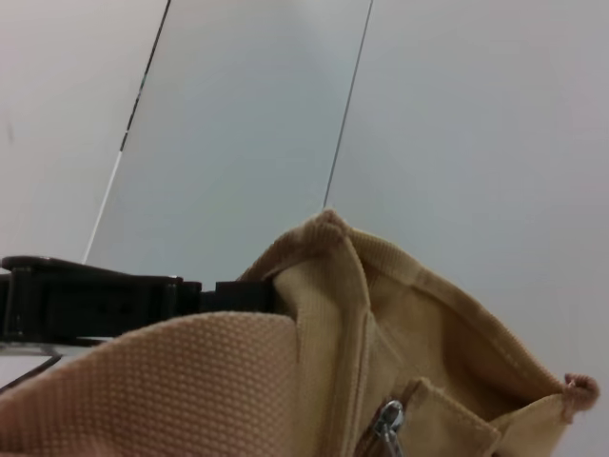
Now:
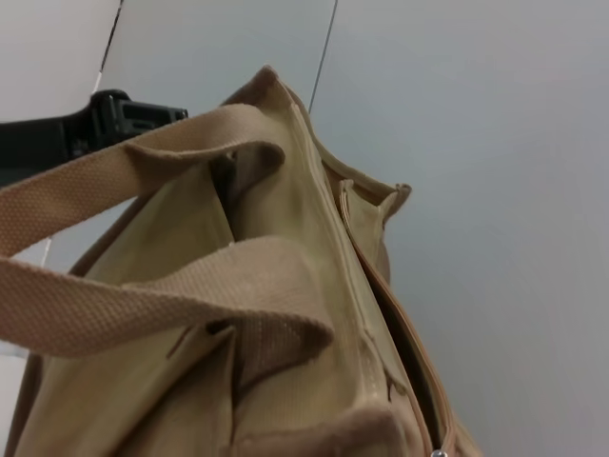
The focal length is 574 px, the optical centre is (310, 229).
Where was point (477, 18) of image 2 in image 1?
[497, 96]
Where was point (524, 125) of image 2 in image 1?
[555, 204]
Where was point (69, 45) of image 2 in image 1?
[87, 129]
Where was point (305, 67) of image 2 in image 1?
[322, 146]
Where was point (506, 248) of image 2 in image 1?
[544, 337]
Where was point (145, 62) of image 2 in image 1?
[161, 144]
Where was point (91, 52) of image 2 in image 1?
[109, 136]
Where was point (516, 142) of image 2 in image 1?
[547, 222]
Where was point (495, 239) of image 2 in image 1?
[531, 327]
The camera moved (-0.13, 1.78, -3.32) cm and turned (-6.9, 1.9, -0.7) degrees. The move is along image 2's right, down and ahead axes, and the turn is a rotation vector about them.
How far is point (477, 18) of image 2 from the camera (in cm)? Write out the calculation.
Same point in image 1: (497, 96)
Lens distortion: small
Corrected for the turn = (497, 96) rotated by (6.9, -1.9, 0.7) degrees = (484, 25)
Shift in x = 484 - 477 = 7 px, too small to triangulate
Depth by eye: about 64.2 cm
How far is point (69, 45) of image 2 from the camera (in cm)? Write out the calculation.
Same point in image 1: (87, 129)
Lens distortion: small
Corrected for the turn = (87, 129) rotated by (6.9, -1.9, 0.7) degrees = (60, 51)
Shift in x = 60 - 69 = -9 px, too small to triangulate
Depth by eye: about 86.5 cm
